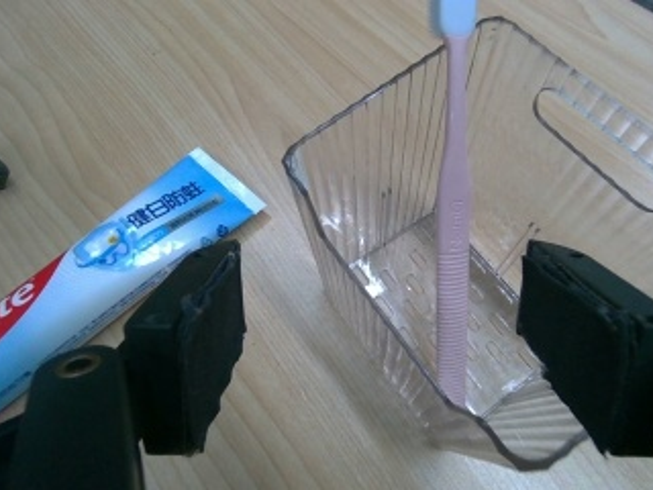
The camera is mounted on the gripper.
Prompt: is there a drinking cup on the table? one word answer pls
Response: No

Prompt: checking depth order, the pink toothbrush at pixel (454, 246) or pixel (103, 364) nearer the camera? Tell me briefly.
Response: Closer: pixel (103, 364)

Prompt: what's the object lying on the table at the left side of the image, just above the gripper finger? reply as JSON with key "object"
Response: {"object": "toothpaste tube"}

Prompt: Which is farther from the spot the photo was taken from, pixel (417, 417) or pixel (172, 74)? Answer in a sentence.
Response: It would be pixel (172, 74).

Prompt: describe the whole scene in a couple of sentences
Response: A wrist or gripper camera looks down at a light wood-grain surface, with dark gripper fingers visible on both sides. A clear ribbed plastic bin sits on the right with a pink toothbrush with a light blue head upright in front of or inside it. A blue, white and red toothpaste tube lies on the left.

